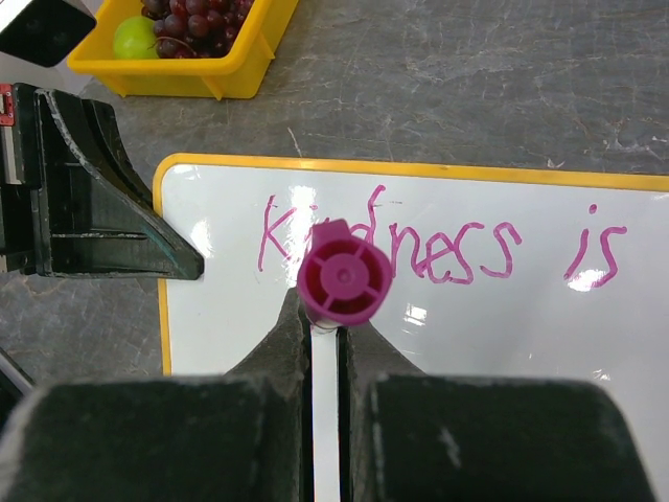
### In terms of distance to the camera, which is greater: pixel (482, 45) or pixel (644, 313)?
pixel (482, 45)

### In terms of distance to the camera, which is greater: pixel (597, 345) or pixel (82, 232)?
pixel (82, 232)

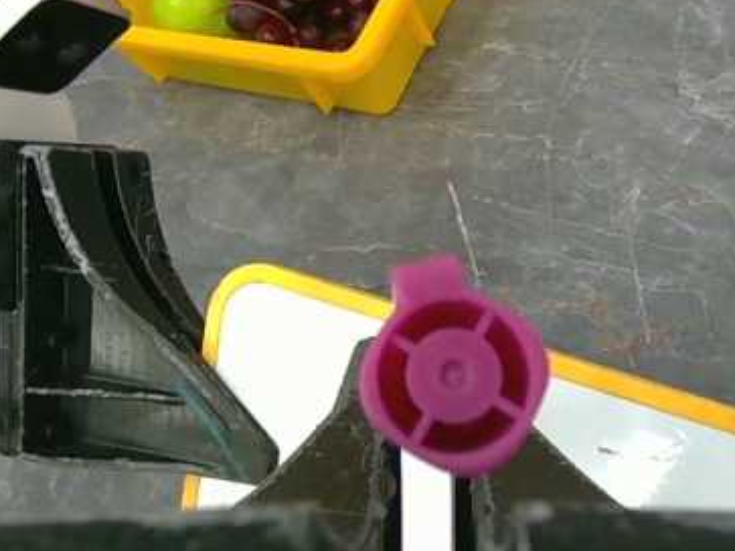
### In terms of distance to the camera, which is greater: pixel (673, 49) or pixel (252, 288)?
pixel (673, 49)

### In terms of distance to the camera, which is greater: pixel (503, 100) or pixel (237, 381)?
pixel (503, 100)

